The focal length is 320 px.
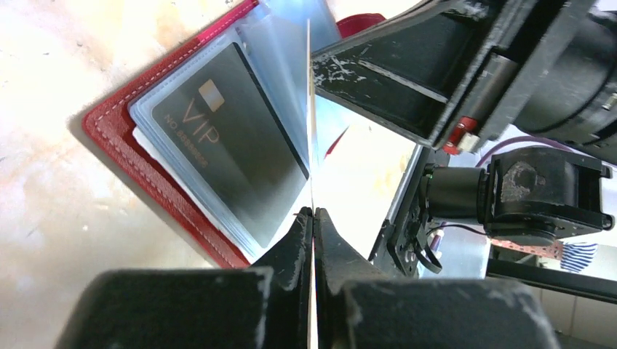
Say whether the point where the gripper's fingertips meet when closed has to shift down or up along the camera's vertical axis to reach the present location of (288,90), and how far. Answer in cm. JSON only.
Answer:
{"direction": "up", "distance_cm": 6.3}

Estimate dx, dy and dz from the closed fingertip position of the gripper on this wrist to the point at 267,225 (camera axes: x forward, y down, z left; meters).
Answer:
(0.010, 0.007, 0.023)

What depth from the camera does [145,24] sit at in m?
0.117

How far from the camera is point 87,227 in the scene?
0.105 metres

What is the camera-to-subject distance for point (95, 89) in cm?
10.5

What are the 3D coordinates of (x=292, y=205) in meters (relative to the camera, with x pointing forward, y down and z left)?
(0.176, 0.017, 0.012)

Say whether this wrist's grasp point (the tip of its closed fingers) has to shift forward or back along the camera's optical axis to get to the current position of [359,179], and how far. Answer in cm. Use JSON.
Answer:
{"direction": "forward", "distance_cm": 10.7}

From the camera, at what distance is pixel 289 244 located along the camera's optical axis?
0.098 m

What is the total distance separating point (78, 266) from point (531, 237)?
1.035ft

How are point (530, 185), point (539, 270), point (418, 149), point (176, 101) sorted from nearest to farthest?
point (176, 101)
point (530, 185)
point (418, 149)
point (539, 270)

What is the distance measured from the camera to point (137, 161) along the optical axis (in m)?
0.111

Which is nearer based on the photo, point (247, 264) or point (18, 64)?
point (18, 64)

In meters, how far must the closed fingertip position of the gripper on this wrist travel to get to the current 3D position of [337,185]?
0.084

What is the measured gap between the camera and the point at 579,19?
0.121 m

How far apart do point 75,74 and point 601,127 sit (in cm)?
22.3

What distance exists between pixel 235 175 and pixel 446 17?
0.118m

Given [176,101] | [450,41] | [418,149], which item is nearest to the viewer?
[176,101]

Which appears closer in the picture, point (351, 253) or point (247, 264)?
point (351, 253)

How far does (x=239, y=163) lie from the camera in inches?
5.53

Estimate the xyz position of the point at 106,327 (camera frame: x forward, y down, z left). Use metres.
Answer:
(0.030, 0.015, 0.020)

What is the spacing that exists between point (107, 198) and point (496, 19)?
167 mm

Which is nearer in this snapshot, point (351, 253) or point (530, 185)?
point (351, 253)

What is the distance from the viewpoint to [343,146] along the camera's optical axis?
234 millimetres

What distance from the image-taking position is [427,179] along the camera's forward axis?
341 millimetres

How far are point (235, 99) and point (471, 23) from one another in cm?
11.0

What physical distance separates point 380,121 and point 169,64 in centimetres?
9.9

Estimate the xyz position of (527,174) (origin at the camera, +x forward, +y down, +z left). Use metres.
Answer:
(0.275, 0.000, -0.189)
